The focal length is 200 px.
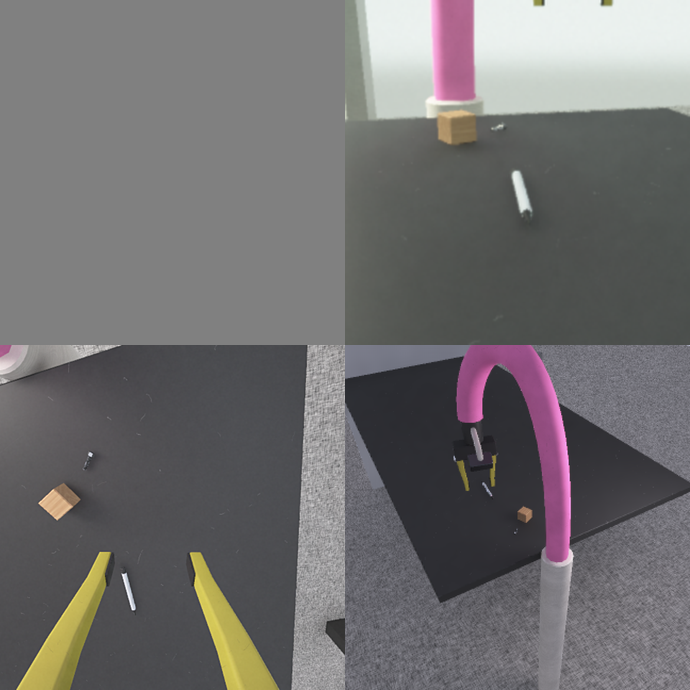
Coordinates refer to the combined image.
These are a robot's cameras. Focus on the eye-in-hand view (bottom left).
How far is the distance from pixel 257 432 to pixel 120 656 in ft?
1.710

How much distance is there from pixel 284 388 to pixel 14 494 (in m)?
0.395

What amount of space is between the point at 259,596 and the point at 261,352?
38.7 cm

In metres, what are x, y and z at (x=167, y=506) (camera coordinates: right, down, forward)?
(-0.009, -0.017, 0.306)

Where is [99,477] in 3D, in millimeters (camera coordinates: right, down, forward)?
(-107, -59, 278)

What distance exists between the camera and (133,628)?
412 mm

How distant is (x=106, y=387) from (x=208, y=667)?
603mm

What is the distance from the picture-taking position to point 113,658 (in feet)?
1.473

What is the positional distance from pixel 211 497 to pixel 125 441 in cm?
15.0

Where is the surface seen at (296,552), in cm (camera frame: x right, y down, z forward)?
(21.3, 6.1, 36.3)

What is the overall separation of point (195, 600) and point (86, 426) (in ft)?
1.159

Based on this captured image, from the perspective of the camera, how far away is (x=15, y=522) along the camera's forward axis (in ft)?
0.965

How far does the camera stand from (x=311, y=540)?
137.4 centimetres

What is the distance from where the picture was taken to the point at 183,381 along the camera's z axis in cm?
24.2

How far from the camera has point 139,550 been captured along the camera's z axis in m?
0.335

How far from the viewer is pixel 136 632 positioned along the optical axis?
1.373 ft

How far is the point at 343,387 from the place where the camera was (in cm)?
101.9

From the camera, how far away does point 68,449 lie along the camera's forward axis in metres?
0.259
